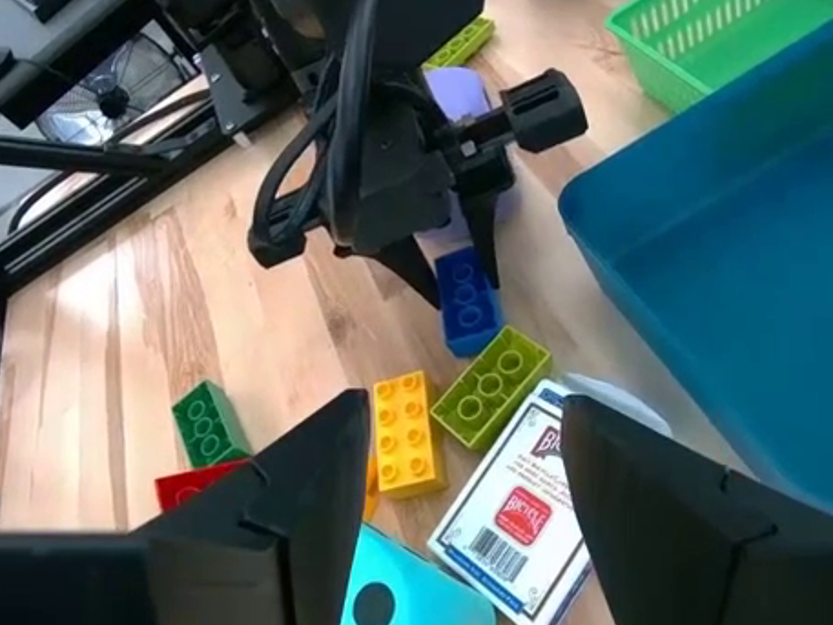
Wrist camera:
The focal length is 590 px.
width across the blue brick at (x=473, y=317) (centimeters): 3.4
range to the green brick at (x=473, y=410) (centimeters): 31.6
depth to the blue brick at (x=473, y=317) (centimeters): 34.3
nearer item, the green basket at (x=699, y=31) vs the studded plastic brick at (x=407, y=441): studded plastic brick
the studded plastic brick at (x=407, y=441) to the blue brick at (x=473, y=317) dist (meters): 0.081
